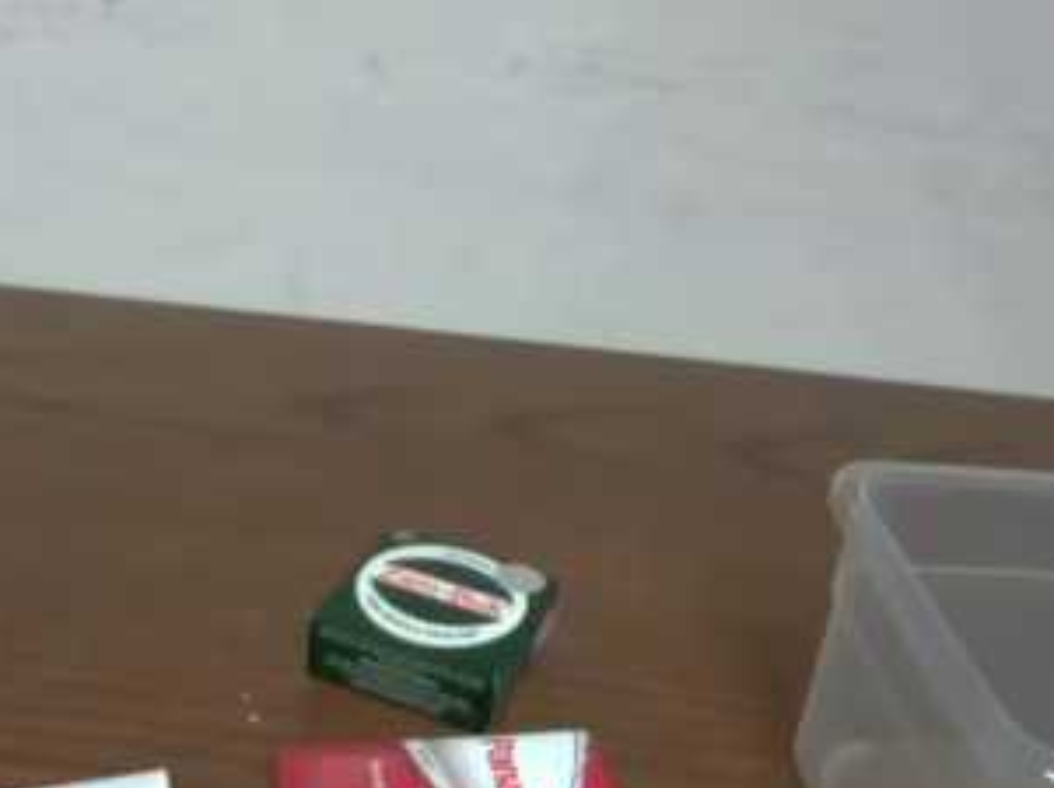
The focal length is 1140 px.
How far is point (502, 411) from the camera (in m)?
0.548
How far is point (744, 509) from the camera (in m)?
0.501
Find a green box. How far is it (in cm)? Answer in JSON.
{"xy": [425, 632], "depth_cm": 35.7}
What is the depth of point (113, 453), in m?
0.468
